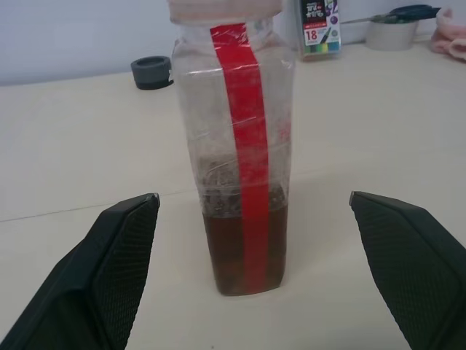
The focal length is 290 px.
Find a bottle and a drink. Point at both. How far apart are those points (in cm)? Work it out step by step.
Bottle: at (237, 146), depth ≈ 11.5 cm
Drink: at (247, 252), depth ≈ 14.6 cm
Offset across the image ≈ 5.1 cm
Depth offset = 14.6 − 11.5 = 3.1 cm
Total distance = √(offset across the image² + depth offset²) = √(5.1² + 3.1²) = 6.0 cm
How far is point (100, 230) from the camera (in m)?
0.070
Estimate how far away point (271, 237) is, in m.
0.144
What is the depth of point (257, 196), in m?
0.128
